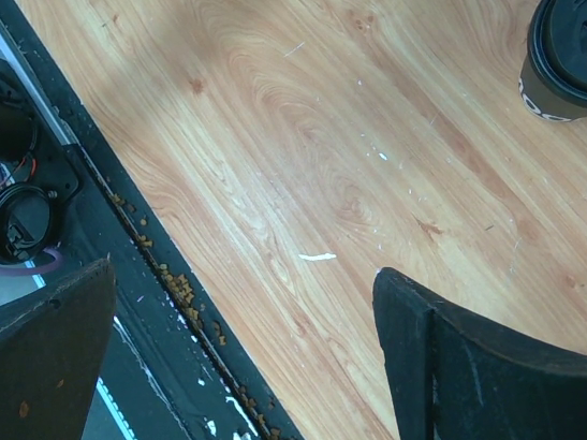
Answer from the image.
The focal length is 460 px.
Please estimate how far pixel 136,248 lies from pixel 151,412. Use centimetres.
16.8cm
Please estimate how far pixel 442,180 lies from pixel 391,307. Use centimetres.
29.5cm
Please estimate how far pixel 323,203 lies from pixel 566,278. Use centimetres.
20.3cm
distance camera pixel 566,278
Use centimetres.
37.6cm
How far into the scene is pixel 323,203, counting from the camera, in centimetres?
42.5cm
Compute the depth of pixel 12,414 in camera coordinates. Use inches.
3.3in
